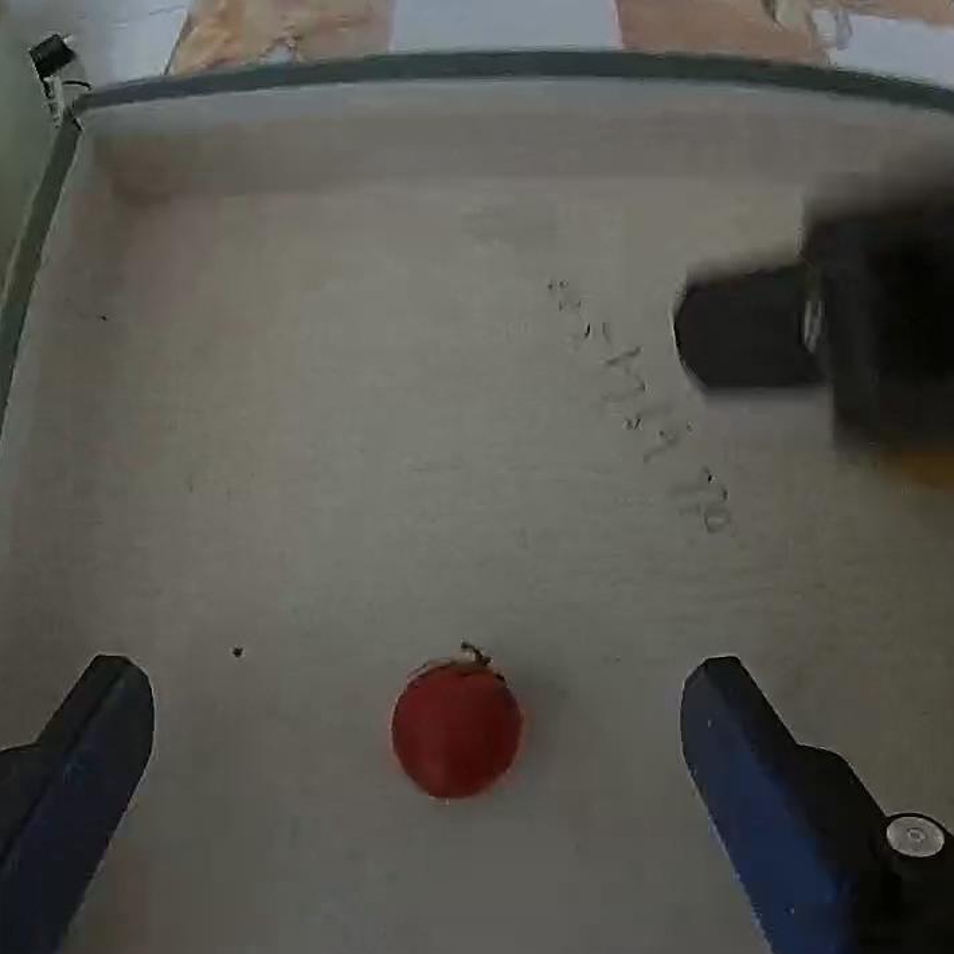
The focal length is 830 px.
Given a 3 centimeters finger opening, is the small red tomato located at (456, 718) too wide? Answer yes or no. No
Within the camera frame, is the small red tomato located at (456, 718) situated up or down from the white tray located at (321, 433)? down
